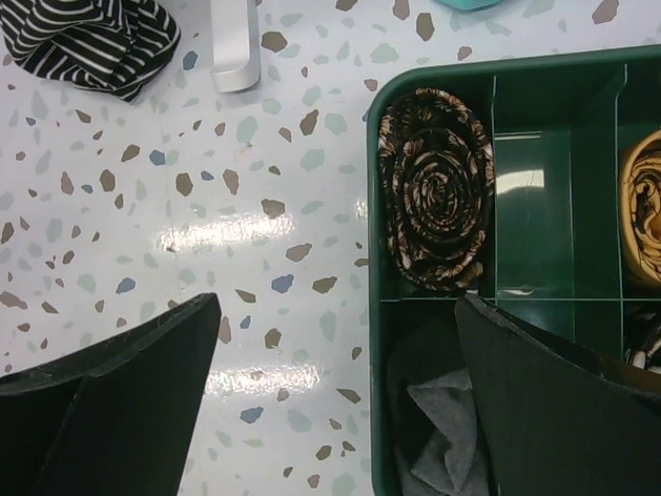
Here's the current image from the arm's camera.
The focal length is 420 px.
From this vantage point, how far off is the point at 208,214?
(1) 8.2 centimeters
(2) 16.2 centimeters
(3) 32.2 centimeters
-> 3
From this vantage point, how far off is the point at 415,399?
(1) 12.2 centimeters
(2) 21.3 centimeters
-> 2
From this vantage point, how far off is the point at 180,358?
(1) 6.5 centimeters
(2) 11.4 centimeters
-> 2
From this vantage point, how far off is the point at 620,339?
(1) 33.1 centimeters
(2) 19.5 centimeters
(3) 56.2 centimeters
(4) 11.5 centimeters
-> 2
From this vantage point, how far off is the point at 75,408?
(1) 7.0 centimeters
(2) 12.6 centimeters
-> 1
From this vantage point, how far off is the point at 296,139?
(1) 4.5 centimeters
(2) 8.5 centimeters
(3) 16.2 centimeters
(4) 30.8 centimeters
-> 4
